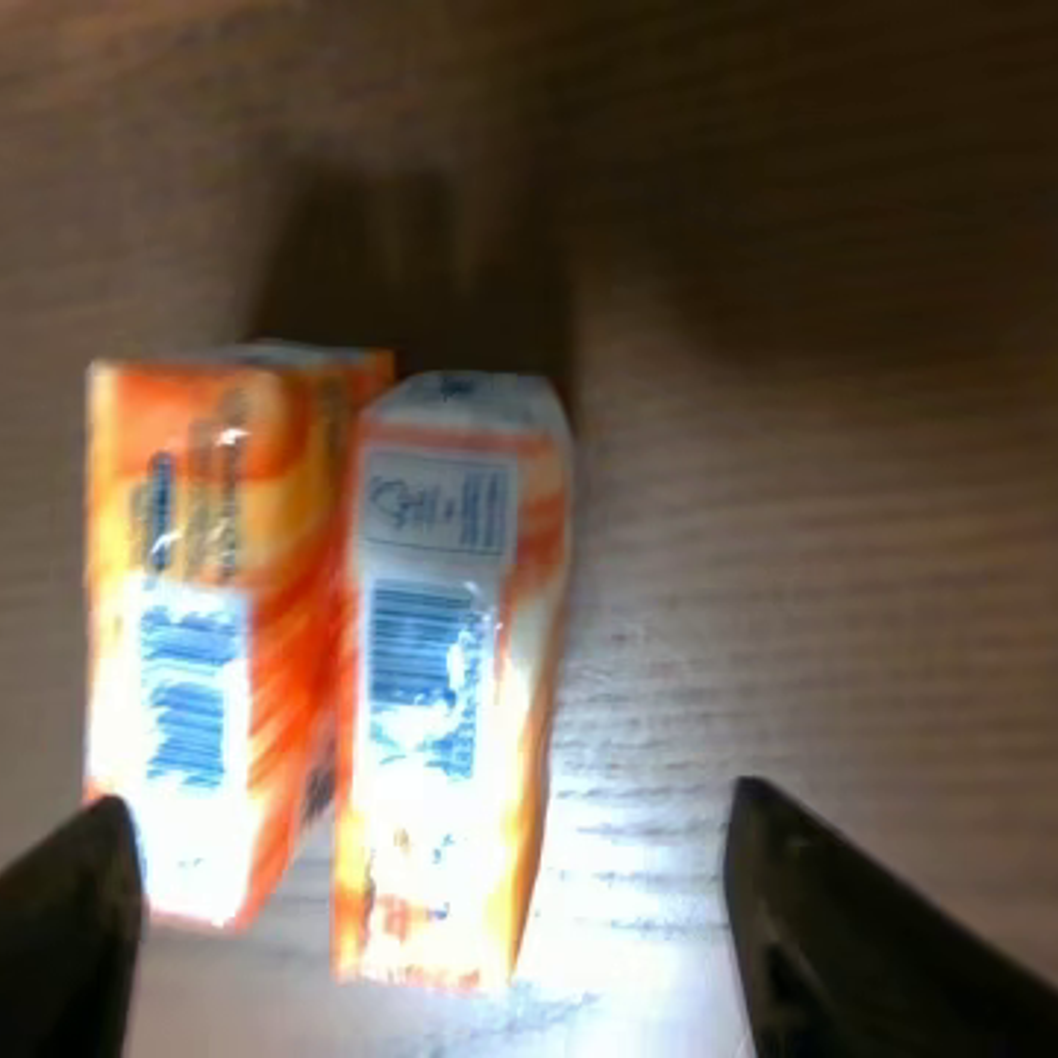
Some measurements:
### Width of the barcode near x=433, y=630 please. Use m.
Something like 0.014 m.

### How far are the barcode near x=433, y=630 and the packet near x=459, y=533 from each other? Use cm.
Close to 1.2 cm.

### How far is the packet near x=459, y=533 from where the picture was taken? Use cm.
The camera is 10.8 cm from the packet near x=459, y=533.

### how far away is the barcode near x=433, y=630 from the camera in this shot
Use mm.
Somewhere near 110 mm.

